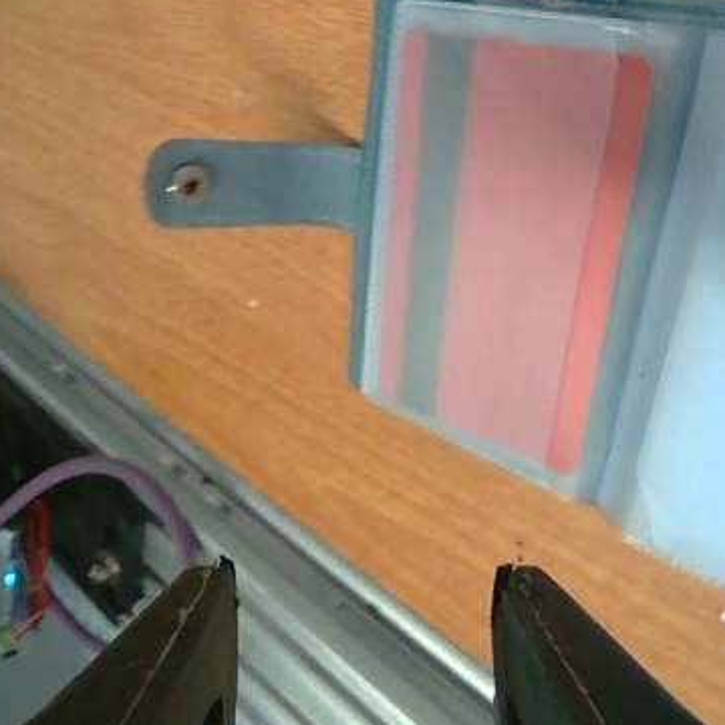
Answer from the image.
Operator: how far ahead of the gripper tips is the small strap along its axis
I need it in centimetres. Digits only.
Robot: 10.9
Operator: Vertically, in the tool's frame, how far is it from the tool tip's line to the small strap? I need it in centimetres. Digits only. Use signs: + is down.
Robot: -2.2
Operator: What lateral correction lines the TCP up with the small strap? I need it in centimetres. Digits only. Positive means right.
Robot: -3.8
